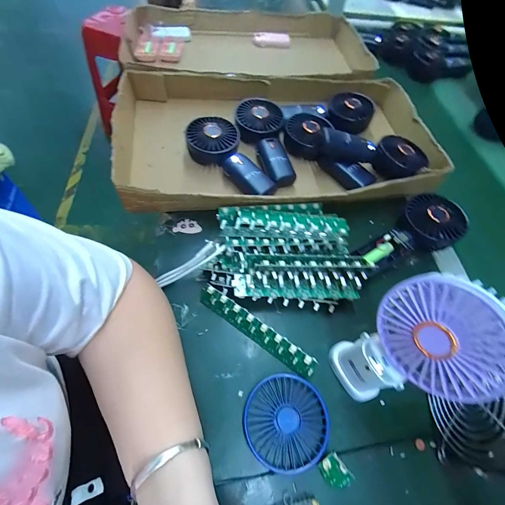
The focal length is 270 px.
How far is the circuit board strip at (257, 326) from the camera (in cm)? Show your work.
Opposite edges: (201, 290), (314, 372)
Actual size ≈ 16.6 cm
Size in pixels = √((314 − 201)² + (372 − 290)²) = 140 px
Depth = focal length × actual size ÷ size in pixels = 270 × 16.6 ÷ 140 = 32.0 cm
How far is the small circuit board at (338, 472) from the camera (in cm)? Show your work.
Opposite edges: (324, 457), (348, 486)
Actual size ≈ 3.6 cm
Size in pixels = √((348 − 324)² + (486 − 457)²) = 38 px
Depth = focal length × actual size ÷ size in pixels = 270 × 3.6 ÷ 38 = 25.6 cm
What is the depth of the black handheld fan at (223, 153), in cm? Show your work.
Opposite edges: (186, 127), (276, 188)
Actual size ≈ 18.2 cm
Size in pixels = √((276 − 186)² + (188 − 127)²) = 109 px
Depth = focal length × actual size ÷ size in pixels = 270 × 18.2 ÷ 109 = 45.1 cm
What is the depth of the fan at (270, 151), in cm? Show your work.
Opposite edges: (260, 98), (278, 187)
Actual size ≈ 16.0 cm
Size in pixels = √((278 − 260)² + (187 − 98)²) = 91 px
Depth = focal length × actual size ÷ size in pixels = 270 × 16.0 ÷ 91 = 47.5 cm
